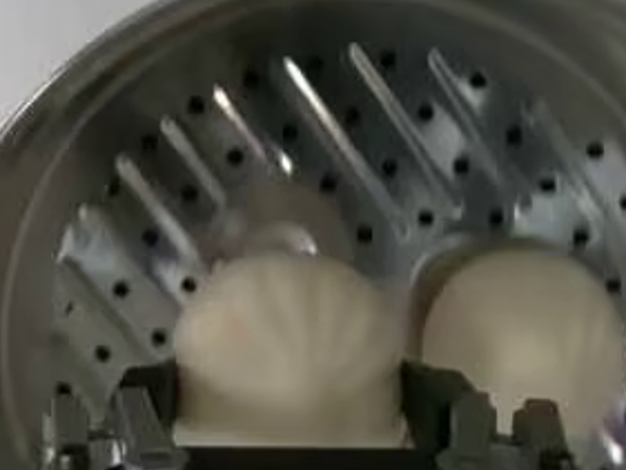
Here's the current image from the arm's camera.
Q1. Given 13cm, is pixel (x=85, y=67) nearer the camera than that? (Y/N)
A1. N

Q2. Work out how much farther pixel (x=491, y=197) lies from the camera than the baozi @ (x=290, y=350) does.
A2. 6.8cm

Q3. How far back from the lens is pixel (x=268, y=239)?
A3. 28.0cm

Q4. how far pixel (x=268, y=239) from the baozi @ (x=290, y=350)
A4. 6.4cm

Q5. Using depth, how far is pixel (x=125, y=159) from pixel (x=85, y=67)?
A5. 7.7cm

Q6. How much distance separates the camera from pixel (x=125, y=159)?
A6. 27.9cm

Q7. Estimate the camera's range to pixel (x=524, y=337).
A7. 26.8cm

